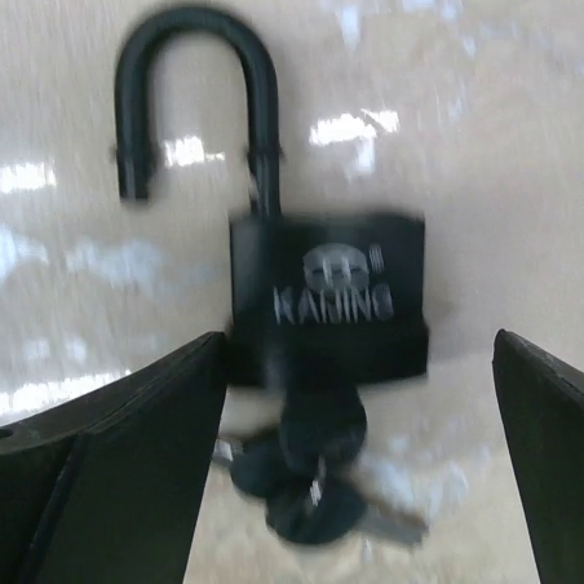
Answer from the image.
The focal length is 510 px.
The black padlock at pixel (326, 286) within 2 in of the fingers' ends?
yep
